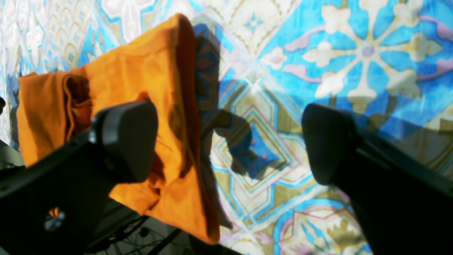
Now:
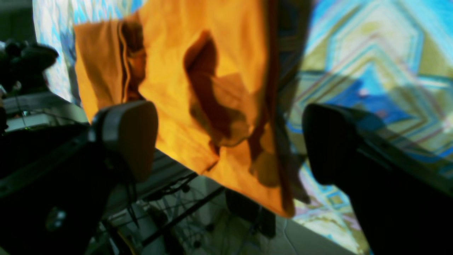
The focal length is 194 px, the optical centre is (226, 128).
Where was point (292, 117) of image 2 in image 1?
[213, 159]
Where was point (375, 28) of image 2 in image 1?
[252, 101]
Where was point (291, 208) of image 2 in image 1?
[217, 234]
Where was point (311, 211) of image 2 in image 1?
[234, 235]
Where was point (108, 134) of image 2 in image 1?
on the gripper
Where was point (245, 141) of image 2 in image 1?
[177, 180]
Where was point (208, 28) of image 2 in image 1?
[145, 90]
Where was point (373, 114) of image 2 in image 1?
[259, 156]
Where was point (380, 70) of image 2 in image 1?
[258, 127]
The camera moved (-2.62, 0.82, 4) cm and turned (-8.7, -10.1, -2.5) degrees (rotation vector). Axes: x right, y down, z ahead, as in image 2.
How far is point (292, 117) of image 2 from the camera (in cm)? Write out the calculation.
Match in image 1: (213, 159)
Lens distortion: small
Corrected for the turn = (213, 159) rotated by (8.7, 10.1, 2.5) degrees = (247, 129)
Disparity in x = 247 - 292 = -45 px
Pixels from centre = 247 - 226 = 21 px
Depth = (focal length * move right - pixels from centre * move ahead) / disparity = (194 * (-2.62) - 21 * 4) / (-45) = (-508.28 - 84) / (-45) = -592.28 / (-45) = 13.2 cm
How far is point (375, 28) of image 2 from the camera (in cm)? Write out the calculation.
Match in image 1: (252, 101)
Lens distortion: small
Corrected for the turn = (252, 101) rotated by (8.7, 10.1, 2.5) degrees = (292, 70)
Disparity in x = 292 - 375 = -83 px
Pixels from centre = 292 - 226 = 66 px
Depth = (focal length * move right - pixels from centre * move ahead) / disparity = (194 * (-2.62) - 66 * 4) / (-83) = (-508.28 - 264) / (-83) = -772.28 / (-83) = 9.3 cm
